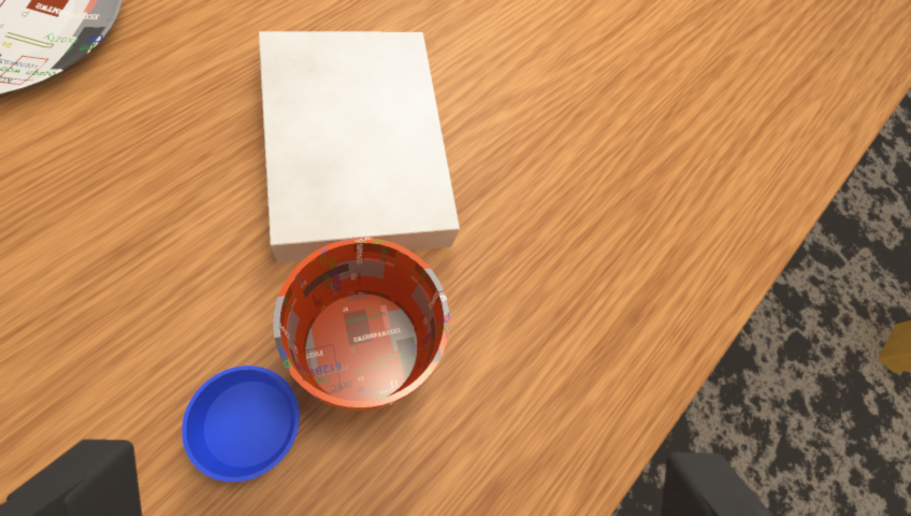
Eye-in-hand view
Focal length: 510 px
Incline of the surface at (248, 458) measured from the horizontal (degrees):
0 degrees
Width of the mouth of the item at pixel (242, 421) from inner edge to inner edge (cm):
6.9 centimeters
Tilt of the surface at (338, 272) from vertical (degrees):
4 degrees
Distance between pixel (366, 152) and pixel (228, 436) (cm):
23.6 centimeters
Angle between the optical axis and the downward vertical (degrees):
23 degrees
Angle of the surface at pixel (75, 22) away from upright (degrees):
74 degrees
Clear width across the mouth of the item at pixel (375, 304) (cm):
9.9 centimeters
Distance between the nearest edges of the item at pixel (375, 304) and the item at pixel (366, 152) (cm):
2.5 centimeters
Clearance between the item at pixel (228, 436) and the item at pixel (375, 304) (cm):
0.9 centimeters
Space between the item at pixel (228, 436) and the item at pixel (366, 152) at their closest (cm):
8.6 centimeters
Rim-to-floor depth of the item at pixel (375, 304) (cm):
9.3 centimeters
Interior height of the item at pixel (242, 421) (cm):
2.1 centimeters
